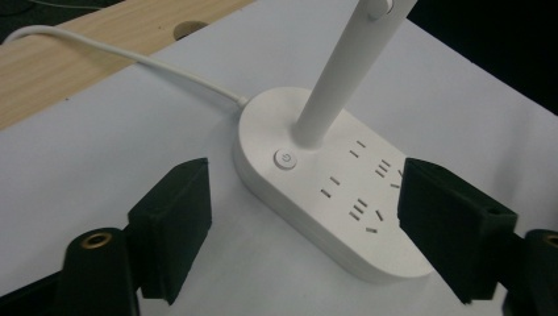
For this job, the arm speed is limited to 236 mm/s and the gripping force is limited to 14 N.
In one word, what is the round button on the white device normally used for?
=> Switching
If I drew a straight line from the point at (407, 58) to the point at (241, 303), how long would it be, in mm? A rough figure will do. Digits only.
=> 333
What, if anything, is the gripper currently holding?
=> Nothing
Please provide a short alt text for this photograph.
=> Two dark gripper fingers are open in front of a white device with power sockets and an upright arm on a pale surface.
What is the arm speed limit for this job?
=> The arm speed limit is 236 mm/s.
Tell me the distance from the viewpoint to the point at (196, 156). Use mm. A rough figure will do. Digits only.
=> 218
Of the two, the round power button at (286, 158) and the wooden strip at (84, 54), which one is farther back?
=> wooden strip
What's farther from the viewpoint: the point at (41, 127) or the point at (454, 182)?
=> point at (41, 127)
